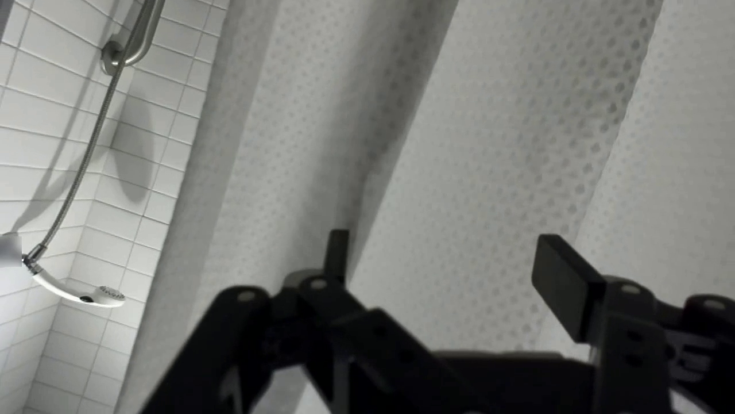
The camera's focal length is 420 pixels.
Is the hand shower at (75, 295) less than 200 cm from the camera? Yes
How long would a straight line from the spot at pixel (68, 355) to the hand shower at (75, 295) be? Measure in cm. 31 cm
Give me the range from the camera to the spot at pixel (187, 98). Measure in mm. 1119 mm
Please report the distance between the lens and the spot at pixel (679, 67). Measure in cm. 26 cm
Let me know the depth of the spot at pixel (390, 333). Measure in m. 0.09 m
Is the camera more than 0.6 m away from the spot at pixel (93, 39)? Yes
